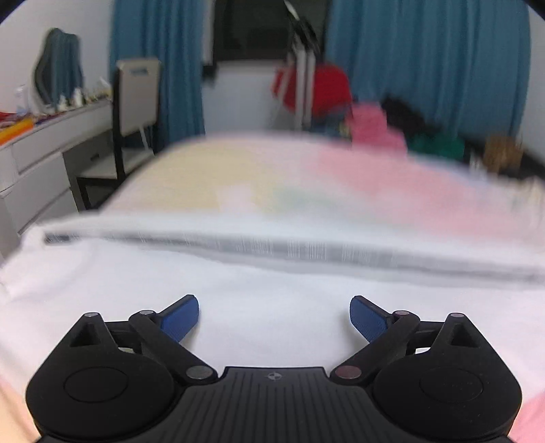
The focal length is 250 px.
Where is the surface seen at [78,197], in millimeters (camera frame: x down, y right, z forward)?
(-253, -1247, 1253)

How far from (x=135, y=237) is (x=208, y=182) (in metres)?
0.19

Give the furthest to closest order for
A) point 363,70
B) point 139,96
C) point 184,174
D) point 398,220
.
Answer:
point 363,70, point 139,96, point 184,174, point 398,220

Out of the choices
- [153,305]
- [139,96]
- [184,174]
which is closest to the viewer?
[153,305]

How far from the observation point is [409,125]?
3.759ft

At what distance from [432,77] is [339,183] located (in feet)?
4.92

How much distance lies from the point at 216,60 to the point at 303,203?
67.62 inches

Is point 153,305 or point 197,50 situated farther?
point 197,50

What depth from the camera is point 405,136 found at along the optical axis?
1161mm

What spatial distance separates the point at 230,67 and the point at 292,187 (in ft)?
5.02

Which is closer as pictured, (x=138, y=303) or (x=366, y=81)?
(x=138, y=303)

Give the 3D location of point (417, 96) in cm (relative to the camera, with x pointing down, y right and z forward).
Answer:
(-91.2, 93.2, 128.4)

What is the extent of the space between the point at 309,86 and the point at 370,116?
1.274 feet

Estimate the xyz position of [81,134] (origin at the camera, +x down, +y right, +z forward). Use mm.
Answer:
(-501, -946, 903)

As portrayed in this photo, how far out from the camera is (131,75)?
882 mm

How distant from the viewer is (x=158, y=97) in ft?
3.86

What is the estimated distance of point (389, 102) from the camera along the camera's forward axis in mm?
1300

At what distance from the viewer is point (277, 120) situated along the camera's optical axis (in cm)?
161.9

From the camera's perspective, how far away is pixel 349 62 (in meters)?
1.25

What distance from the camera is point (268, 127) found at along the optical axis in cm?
165.7

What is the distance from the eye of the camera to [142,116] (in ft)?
3.61

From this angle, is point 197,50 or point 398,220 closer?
point 398,220

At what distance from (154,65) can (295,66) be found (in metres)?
0.74
